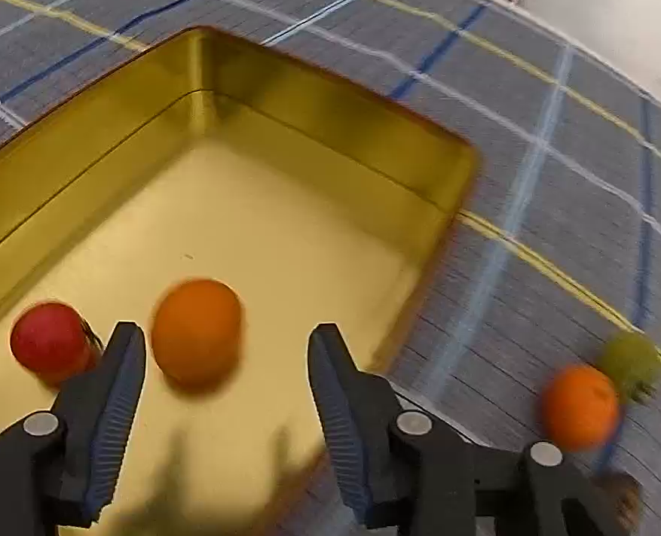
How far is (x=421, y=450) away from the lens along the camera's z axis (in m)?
0.076

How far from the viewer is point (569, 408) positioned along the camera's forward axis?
0.174m

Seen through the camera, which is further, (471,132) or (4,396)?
(471,132)

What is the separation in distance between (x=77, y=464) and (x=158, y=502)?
10.0 cm

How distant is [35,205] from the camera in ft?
0.644

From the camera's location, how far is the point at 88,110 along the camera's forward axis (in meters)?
0.196

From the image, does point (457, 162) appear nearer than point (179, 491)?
No

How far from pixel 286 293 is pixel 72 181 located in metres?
0.127

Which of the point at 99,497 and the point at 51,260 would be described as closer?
the point at 99,497

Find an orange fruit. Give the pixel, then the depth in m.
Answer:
[197, 335], 0.158 m

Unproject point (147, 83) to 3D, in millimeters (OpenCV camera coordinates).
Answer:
(-97, -100, 224)

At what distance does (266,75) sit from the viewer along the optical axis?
237 mm

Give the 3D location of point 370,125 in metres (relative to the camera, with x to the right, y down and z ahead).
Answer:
(0.022, -0.071, 0.229)

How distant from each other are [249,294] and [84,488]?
0.141 meters

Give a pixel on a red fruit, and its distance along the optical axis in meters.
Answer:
(52, 344), 0.147 meters

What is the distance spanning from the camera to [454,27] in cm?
38.3

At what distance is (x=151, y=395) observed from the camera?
0.169m

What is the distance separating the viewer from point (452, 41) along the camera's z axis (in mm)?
366

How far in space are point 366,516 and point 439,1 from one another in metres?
0.476

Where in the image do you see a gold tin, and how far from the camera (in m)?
[304,113], 0.245 m
